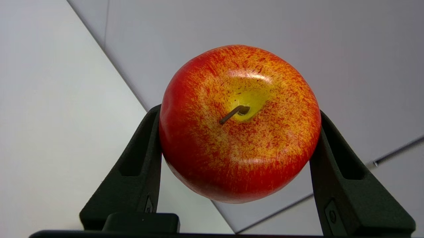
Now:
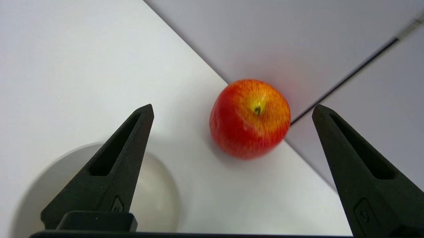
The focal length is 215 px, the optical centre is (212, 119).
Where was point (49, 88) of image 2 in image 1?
out of view
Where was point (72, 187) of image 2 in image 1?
on the gripper
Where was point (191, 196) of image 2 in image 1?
out of view
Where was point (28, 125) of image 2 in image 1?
out of view
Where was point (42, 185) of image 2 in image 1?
out of view
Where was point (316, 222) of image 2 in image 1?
out of view
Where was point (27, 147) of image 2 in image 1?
out of view
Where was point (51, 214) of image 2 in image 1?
on the gripper
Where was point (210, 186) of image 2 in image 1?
out of view
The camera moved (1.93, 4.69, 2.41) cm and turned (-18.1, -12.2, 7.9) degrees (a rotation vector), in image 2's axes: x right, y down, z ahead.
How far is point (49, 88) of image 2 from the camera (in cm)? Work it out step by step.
In image 1: out of view, so can't triangulate
Estimated depth ≈ 27.1 cm
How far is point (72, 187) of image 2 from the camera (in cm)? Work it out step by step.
In image 1: it moves with the camera, so can't triangulate
Estimated depth ≈ 7.4 cm
